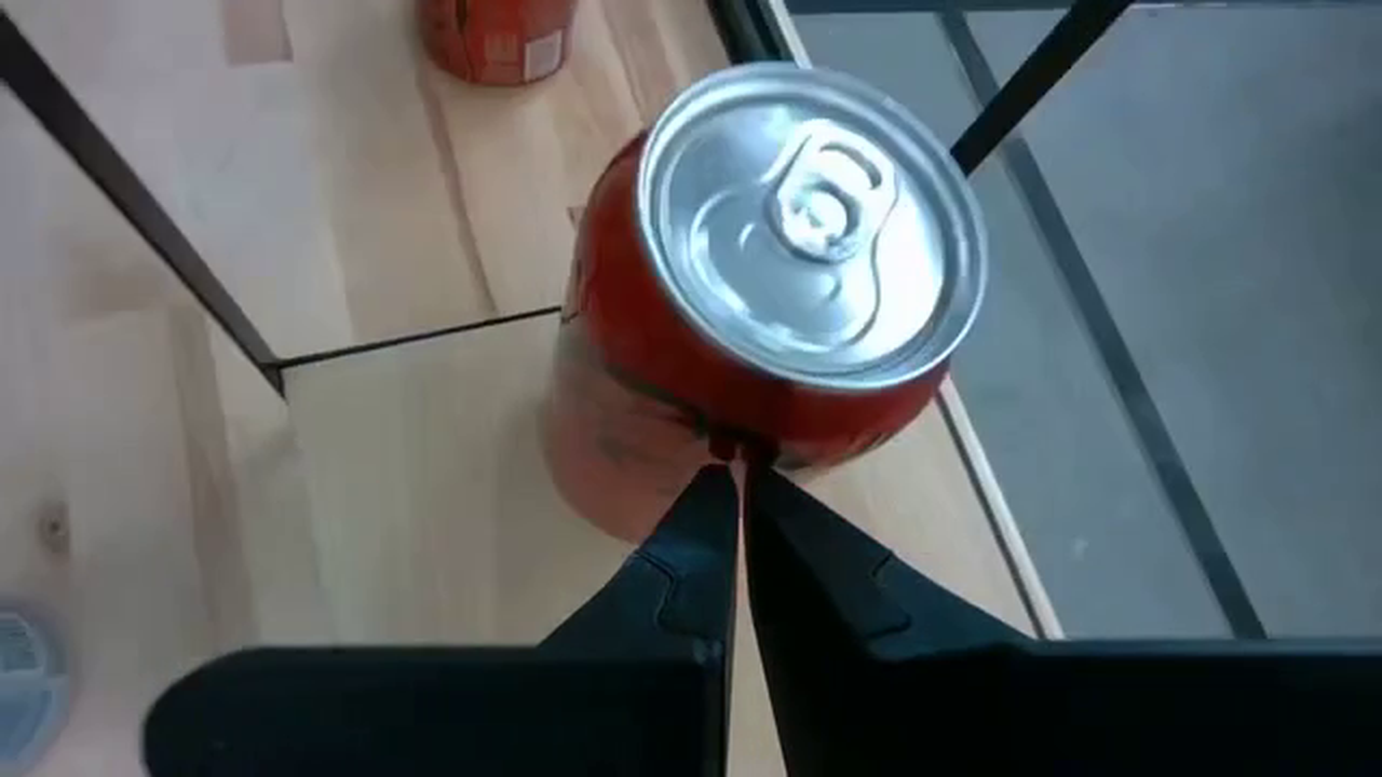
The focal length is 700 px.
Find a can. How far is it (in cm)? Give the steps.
Position in the image: (780, 268)
Endpoints: (674, 104), (814, 471)
Size in pixels = √((814 - 674)² + (471 - 104)²) = 393 px
Physical size ≈ 5.7 cm
Depth = focal length · physical size / size in pixels = 700 · 5.7 / 393 = 10.2 cm
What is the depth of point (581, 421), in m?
0.139
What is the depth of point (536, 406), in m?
0.206
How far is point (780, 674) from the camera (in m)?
0.083
